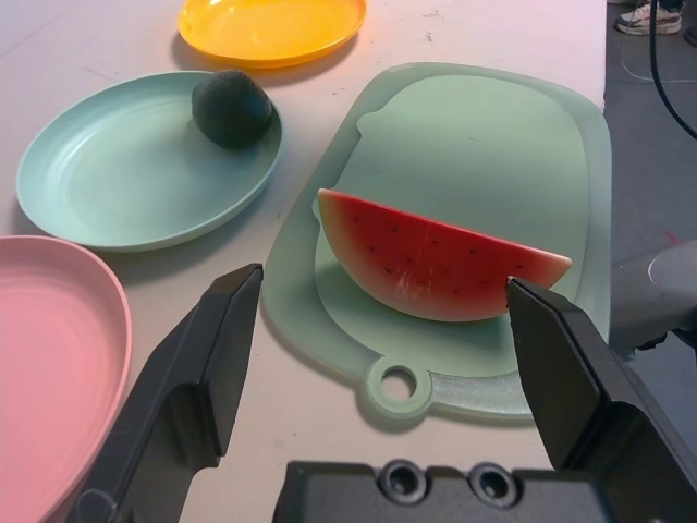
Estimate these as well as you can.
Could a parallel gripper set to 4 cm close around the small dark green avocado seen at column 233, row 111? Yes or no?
no
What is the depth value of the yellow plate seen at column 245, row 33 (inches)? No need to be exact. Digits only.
19
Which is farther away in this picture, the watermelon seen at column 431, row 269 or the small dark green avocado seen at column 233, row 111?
small dark green avocado
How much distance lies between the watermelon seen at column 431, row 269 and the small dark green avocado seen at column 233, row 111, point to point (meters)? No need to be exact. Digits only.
0.20
